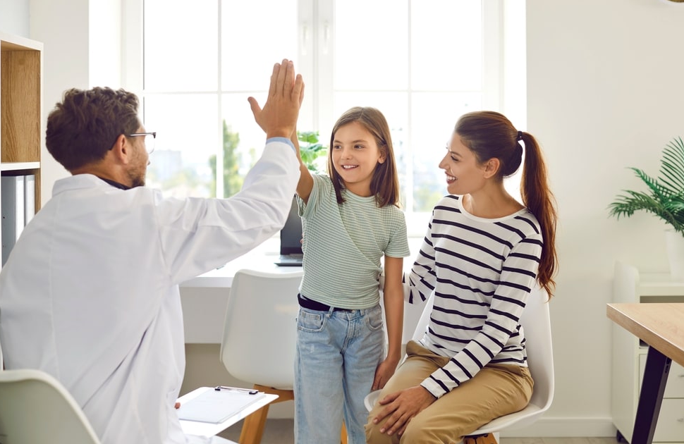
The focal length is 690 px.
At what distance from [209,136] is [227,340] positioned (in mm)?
1401

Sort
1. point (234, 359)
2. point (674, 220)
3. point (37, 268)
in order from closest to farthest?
point (37, 268)
point (234, 359)
point (674, 220)

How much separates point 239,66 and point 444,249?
1798 mm

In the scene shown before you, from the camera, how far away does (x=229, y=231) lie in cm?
125

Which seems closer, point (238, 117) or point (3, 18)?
point (3, 18)

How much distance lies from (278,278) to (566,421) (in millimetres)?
1535

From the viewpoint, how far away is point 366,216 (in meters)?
1.82

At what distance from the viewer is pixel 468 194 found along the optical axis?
1.88 meters

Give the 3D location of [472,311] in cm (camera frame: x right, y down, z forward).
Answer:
(33, 22, 174)

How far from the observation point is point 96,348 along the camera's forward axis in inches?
46.1

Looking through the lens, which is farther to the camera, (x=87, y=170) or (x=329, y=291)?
(x=329, y=291)

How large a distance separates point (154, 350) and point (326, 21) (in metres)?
2.31

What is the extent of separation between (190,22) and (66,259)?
2315 mm

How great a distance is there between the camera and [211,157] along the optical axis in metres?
3.29

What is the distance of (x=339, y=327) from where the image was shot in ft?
5.76

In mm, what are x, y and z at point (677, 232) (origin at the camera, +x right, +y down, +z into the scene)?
(1249, 41, 2578)

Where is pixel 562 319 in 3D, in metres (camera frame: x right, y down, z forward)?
(0.90, 0.40, 2.82)

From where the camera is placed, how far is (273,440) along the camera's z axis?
2840 mm

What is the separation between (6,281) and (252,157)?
7.02 feet

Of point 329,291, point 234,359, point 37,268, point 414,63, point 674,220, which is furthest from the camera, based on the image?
point 414,63

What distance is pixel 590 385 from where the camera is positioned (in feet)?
9.34

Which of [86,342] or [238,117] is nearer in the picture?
[86,342]

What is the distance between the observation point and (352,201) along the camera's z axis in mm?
1826
